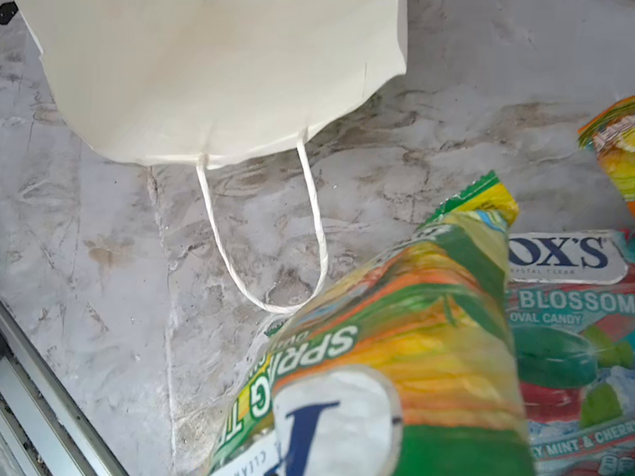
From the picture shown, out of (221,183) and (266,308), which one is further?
(221,183)

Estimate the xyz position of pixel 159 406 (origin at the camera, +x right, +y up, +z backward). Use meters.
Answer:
(-0.125, -0.124, -0.314)

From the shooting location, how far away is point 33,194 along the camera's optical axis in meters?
0.421

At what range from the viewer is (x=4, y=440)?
0.335 meters

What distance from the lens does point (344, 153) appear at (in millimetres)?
348

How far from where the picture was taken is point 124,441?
1.022ft

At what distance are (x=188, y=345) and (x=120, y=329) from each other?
69mm

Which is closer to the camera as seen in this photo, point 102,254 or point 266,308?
point 266,308

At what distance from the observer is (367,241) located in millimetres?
319

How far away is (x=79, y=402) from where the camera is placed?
13.03 inches

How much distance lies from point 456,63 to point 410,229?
13.7 centimetres

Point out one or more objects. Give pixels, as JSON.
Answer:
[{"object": "paper bag", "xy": [215, 16]}, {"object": "green packet", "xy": [377, 402]}]

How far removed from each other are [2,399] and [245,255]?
263 millimetres

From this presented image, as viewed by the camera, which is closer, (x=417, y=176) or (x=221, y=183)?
(x=417, y=176)

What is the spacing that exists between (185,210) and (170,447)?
0.601 feet

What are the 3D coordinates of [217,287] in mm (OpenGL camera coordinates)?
(-83, -38, -336)

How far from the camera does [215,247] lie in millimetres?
349

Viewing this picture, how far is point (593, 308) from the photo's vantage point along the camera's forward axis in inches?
9.63
